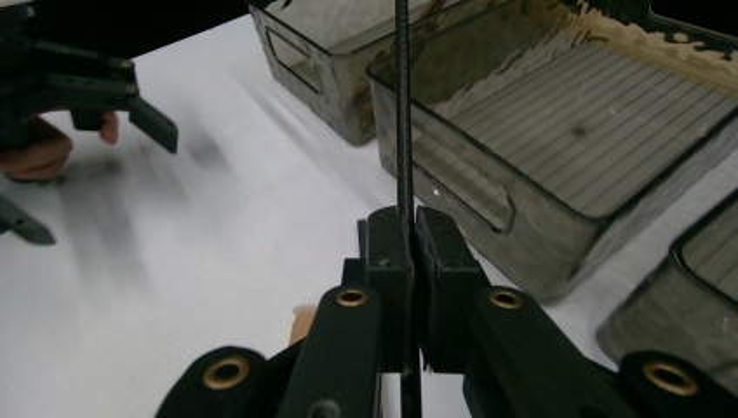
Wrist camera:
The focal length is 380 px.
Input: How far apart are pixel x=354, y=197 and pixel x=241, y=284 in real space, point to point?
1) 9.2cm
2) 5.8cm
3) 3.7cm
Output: 1
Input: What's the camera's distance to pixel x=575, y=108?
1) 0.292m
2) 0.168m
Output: 1
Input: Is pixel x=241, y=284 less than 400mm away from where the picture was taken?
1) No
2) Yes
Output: 2
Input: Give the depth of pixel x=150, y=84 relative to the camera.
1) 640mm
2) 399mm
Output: 2
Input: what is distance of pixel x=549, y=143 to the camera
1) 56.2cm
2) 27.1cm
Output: 2
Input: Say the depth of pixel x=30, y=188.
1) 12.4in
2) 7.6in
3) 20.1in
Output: 1
